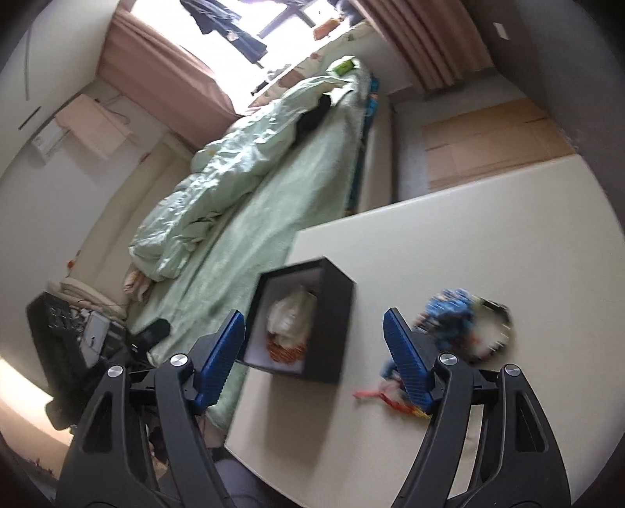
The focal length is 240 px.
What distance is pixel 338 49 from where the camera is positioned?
118.3 cm

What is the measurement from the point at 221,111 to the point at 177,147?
2.726 feet

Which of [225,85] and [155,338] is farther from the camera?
[225,85]

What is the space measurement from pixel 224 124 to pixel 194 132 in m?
0.444

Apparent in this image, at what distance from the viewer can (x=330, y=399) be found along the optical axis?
0.204m

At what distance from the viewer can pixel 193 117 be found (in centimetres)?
180.5

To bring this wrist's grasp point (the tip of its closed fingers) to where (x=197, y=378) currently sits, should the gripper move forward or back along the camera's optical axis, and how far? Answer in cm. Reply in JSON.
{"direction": "back", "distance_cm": 6.2}

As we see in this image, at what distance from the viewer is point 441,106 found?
3.530 ft

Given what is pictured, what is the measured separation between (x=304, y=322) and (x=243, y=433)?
6.97 inches

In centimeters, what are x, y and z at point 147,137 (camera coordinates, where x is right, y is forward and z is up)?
(-180.7, 195.2, 123.4)

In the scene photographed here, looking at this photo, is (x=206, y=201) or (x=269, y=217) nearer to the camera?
(x=269, y=217)

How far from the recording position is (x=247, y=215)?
642 millimetres

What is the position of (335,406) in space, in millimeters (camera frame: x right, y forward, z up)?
(22, 196, -150)

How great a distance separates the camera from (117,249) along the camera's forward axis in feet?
5.323

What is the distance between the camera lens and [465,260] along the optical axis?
0.631 ft

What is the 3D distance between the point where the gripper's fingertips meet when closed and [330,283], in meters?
0.104

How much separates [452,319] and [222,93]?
81.83 inches

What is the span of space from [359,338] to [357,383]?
1.81 inches

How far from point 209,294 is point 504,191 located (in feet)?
1.894

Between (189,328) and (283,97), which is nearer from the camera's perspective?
(189,328)

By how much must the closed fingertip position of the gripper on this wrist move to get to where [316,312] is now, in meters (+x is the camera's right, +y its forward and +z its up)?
(0.002, 0.078, -0.018)

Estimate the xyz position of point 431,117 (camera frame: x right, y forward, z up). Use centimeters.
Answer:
(67.2, 108.8, 75.4)

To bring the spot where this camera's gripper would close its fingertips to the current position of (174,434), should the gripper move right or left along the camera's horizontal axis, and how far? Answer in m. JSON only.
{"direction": "left", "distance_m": 0.037}

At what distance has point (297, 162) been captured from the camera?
63.0 cm

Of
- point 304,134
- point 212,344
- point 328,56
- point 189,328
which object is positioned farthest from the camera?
point 328,56

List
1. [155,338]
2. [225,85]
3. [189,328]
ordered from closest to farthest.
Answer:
[155,338] < [189,328] < [225,85]

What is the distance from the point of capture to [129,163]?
5.953 ft
